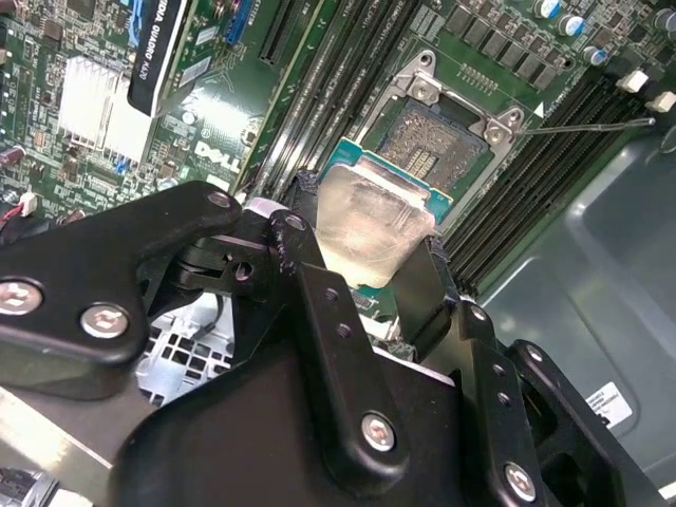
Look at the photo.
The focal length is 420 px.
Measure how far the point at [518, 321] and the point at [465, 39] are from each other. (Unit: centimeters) 15.7 cm
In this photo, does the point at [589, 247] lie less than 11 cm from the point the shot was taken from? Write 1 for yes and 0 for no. 0
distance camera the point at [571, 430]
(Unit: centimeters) 9.3 cm
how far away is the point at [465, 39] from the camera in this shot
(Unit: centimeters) 19.4 cm
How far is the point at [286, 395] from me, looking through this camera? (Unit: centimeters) 6.8 cm
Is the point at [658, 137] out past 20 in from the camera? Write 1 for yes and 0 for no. 0
